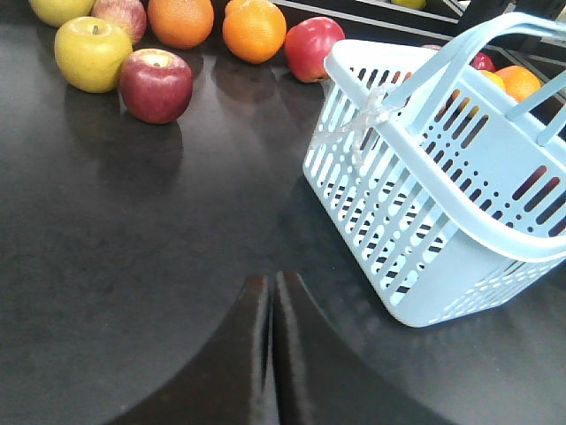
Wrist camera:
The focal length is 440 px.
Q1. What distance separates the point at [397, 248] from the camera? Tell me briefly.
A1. 37.3 centimetres from the camera.

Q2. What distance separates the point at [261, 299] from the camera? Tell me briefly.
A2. 9.9 centimetres from the camera.

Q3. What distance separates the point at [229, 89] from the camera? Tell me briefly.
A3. 61.8 centimetres from the camera.

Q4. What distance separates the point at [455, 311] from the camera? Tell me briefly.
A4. 39.0 centimetres from the camera.

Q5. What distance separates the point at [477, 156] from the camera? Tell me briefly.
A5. 49.0 centimetres from the camera.

